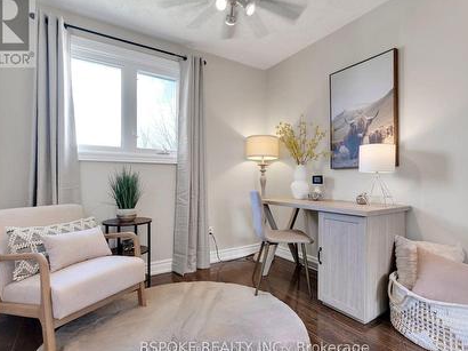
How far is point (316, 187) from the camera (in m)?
2.887
